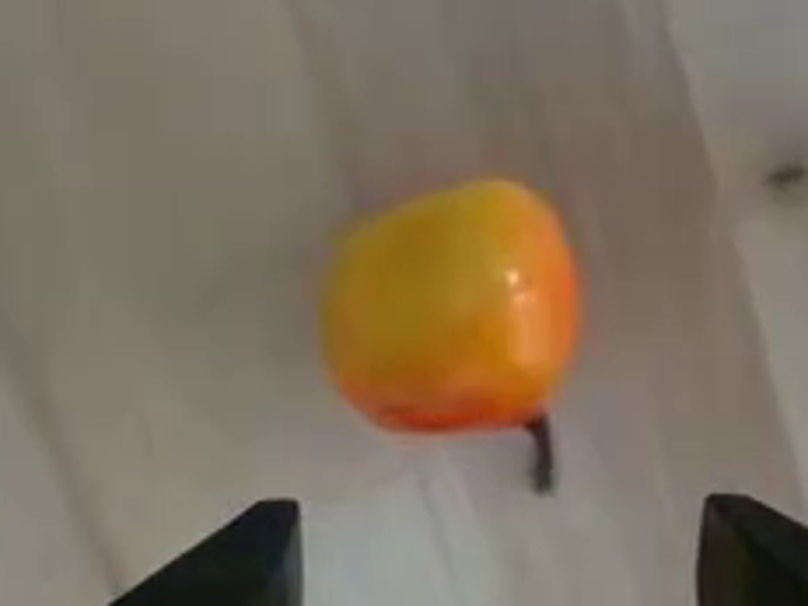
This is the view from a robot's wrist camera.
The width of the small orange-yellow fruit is 3 cm.
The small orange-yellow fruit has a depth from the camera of 12 cm.
